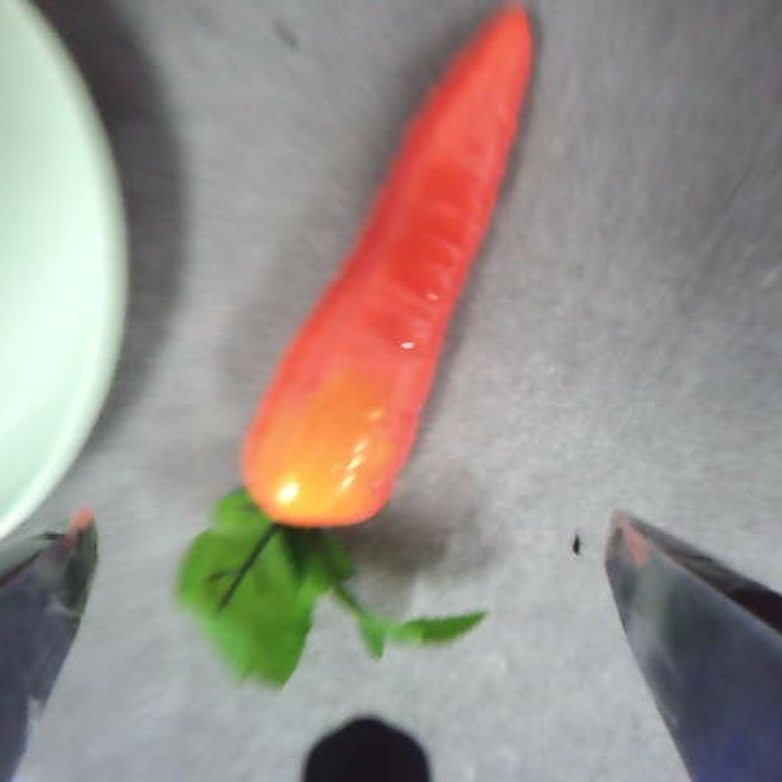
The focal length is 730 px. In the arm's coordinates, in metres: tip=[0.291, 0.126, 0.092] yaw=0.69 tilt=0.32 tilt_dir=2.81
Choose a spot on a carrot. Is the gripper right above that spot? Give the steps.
Carrot: at (333, 430)
Spot straight below the gripper: (389, 471)
Offset right in the image ≈ -0.015 m
Offset up in the image ≈ 0.011 m
Image right, in the arm's axes = (cos(yaw), sin(yaw)) = (cos(0.69), sin(0.69)) = (0.771, 0.637)
Image up, in the arm's axes = (-sin(yaw), cos(yaw)) = (-0.637, 0.771)
Move = offset right × image right + offset up × image up = -0.015 × (0.771, 0.637) + 0.011 × (-0.637, 0.771) = (-0.019, -0.001) m
Target = tip + move = (0.291, 0.126) + (-0.019, -0.001) = (0.272, 0.125) m
Length of the move = √((-0.019)² + (-0.001)²) = 0.019 m
Lined up (within 0.02 m)? 0.019 < 0.02, so yes
